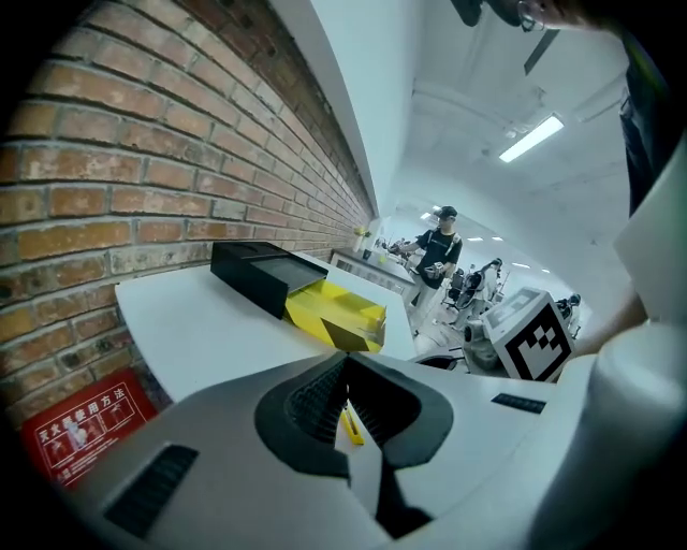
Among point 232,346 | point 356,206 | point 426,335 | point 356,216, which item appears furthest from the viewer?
point 426,335

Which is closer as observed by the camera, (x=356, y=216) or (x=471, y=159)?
(x=356, y=216)

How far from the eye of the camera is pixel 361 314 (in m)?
0.45

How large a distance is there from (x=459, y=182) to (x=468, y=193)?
0.29m

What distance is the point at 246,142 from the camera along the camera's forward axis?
32.2 cm

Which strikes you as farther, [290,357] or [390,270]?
[390,270]

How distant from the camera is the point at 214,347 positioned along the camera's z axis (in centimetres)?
18.4

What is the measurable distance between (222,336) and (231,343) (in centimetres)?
1.9

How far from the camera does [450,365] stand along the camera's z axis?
0.463 feet

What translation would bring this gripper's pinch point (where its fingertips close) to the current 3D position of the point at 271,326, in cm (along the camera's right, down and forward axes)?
(-14.7, 4.3, 17.0)

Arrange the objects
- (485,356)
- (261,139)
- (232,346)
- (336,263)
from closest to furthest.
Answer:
(485,356) → (232,346) → (261,139) → (336,263)

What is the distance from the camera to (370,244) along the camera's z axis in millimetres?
3254

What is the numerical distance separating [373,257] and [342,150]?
1.20 m

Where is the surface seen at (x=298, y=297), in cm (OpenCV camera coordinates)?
(-11.9, 5.8, 40.5)

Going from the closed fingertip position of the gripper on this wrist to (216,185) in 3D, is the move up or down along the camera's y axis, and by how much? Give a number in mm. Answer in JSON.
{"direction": "up", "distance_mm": 276}

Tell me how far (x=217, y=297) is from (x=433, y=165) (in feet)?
12.46

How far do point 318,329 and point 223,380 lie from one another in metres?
0.17

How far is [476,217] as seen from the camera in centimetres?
267.7

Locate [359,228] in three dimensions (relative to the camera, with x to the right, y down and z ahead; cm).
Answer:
(14.6, -50.2, 171.3)

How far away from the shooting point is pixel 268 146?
1.295 ft

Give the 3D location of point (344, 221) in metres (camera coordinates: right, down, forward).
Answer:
(-0.014, -0.492, 1.467)

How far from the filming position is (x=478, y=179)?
8.014 ft

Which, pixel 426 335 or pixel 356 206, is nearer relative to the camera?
pixel 356 206

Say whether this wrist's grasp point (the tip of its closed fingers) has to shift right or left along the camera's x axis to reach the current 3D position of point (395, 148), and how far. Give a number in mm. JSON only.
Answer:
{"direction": "right", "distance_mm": 591}

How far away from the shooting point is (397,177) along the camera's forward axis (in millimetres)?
2899

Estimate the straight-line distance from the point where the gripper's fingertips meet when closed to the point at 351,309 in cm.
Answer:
34.3

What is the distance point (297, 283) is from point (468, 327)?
317 millimetres
